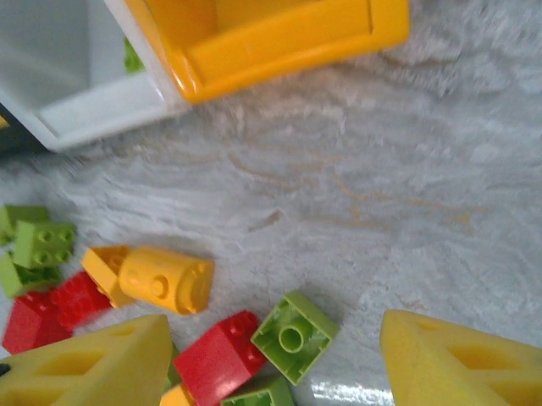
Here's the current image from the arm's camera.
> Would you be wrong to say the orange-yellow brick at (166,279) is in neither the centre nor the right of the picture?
No.
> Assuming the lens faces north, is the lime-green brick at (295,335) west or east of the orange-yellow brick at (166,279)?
East.
